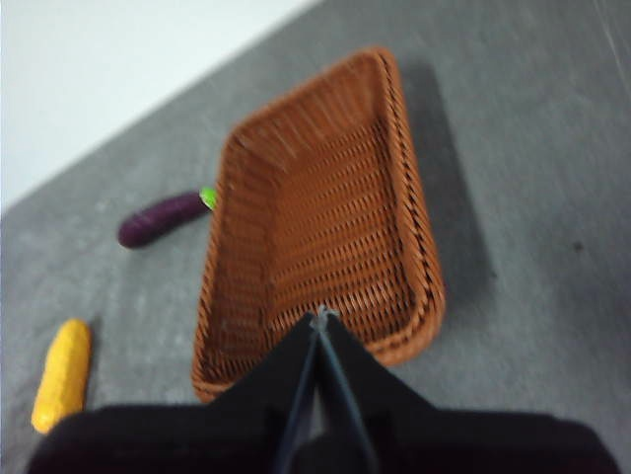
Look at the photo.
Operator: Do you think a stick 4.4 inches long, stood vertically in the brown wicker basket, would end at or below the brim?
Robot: no
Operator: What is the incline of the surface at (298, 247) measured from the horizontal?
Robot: around 3°
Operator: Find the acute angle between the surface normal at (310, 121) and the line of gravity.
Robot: around 78°
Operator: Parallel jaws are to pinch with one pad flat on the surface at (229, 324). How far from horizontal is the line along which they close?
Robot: around 20°
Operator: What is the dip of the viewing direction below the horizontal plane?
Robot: around 44°
